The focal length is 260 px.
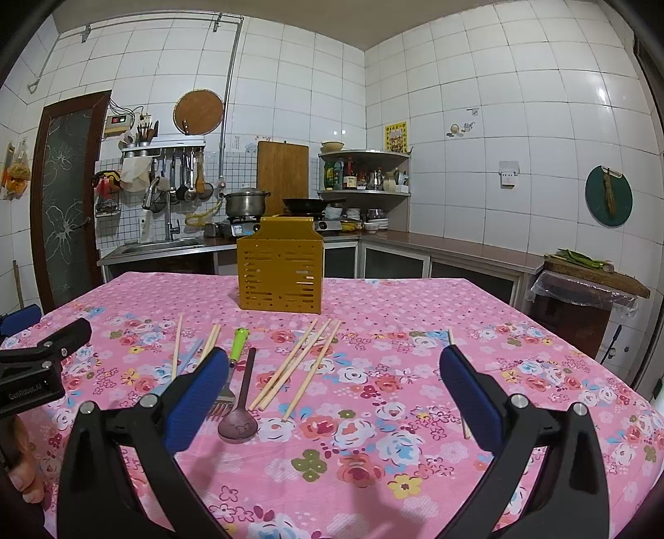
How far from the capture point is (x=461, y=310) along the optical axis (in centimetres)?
47.0

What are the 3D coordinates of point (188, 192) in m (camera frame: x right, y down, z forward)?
(-0.902, -0.501, 1.366)

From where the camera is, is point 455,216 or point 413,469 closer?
point 413,469

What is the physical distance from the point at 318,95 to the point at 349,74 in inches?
20.01

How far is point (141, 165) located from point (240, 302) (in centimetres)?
136.4

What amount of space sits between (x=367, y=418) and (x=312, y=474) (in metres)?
0.080

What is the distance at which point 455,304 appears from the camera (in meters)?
0.504

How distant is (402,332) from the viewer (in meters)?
0.379

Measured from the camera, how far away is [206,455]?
0.492 ft

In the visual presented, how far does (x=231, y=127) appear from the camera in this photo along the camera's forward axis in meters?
1.523

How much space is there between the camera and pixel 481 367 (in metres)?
0.275

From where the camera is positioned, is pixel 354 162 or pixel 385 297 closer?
pixel 385 297

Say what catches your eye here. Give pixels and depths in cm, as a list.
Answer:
- yellow holder [280, 272]: 43.8 cm

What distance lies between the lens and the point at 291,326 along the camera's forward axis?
1.293 ft

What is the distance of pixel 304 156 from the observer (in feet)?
6.233

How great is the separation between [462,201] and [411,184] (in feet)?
1.564

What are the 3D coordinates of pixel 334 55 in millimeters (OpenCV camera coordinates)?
(21, -2089, 1805)

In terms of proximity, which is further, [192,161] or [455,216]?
[455,216]
